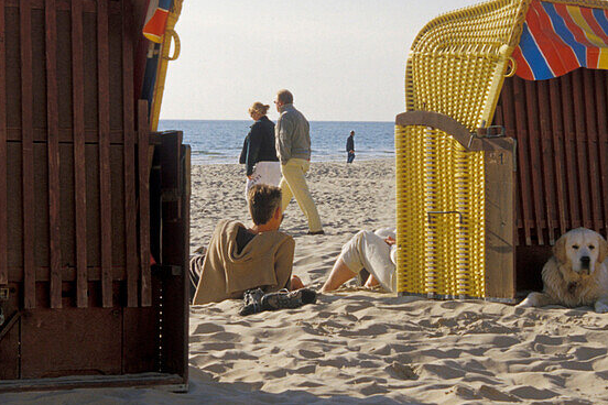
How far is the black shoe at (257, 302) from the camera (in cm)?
737.1
